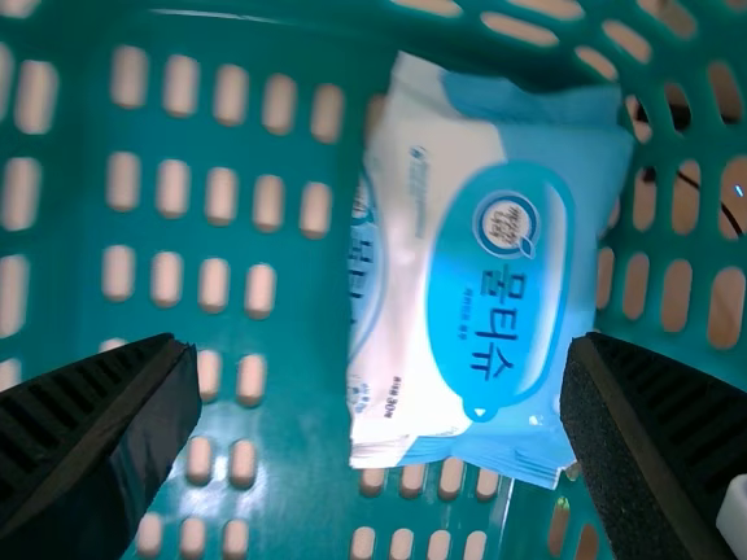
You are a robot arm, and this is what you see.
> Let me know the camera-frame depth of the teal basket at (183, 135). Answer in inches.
Approximately 7.3 in.
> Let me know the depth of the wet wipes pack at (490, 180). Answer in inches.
Approximately 6.2 in.
